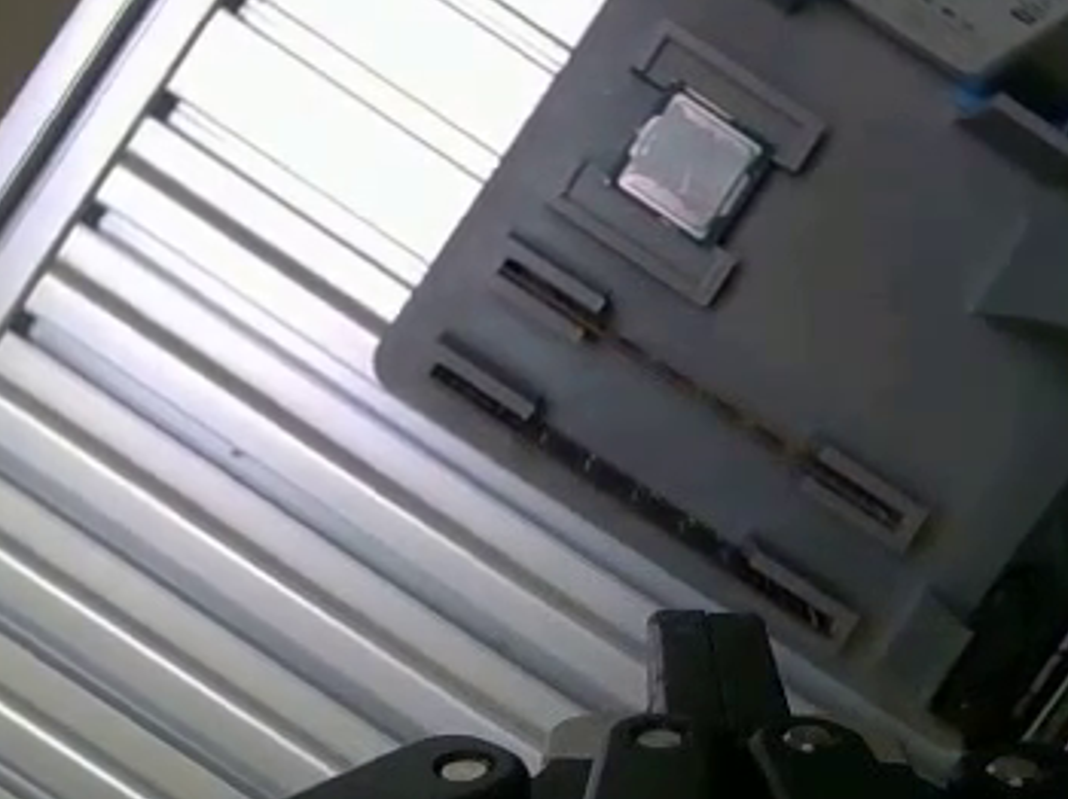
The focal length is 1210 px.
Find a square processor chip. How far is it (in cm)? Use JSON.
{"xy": [691, 172], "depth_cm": 34.6}
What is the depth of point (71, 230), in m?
0.366
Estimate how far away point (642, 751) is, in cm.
10.6
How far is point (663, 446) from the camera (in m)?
0.357
